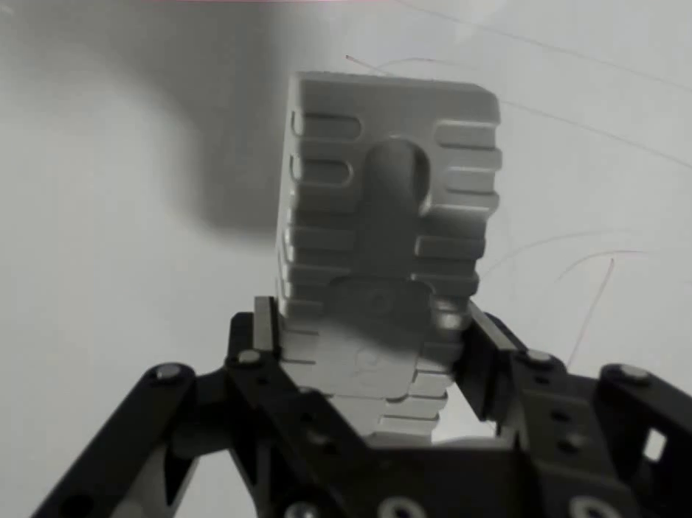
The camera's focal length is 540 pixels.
[request] Compute the depth of the grey ribbed board eraser @ (390,164) in camera coordinates.
[reply] around 0.136 m
[request] For a two-finger grasp, how wide is the grey ribbed board eraser @ (390,164)?
[reply] around 0.054 m
[request] What would a ruler say the grey ribbed board eraser @ (390,164) is, lengthwise?
[reply] around 0.101 m
